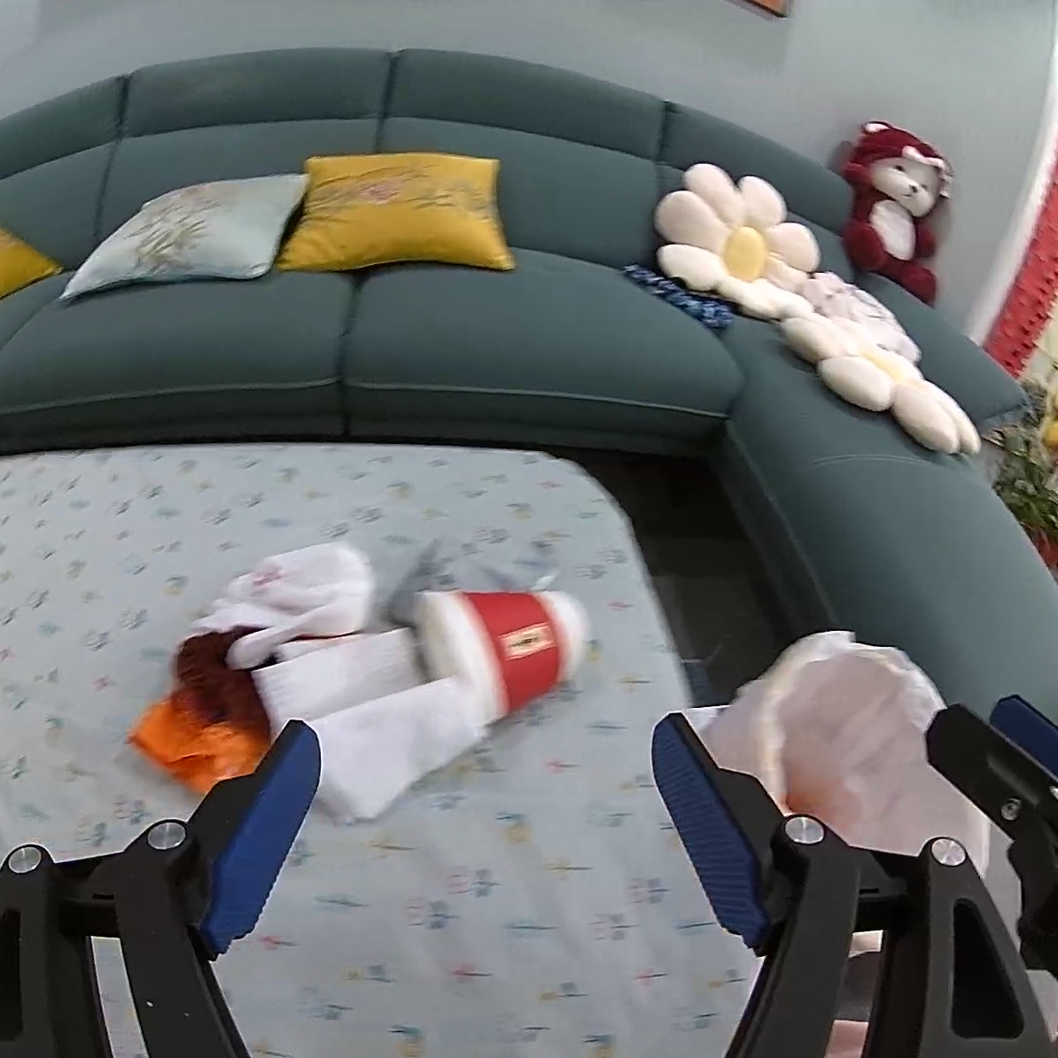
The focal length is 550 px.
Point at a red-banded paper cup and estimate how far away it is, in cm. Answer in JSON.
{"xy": [512, 645], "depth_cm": 30.8}
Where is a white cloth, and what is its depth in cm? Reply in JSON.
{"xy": [315, 589], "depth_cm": 31.9}
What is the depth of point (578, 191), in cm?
107.0
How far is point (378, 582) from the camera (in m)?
0.38
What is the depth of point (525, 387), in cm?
82.5
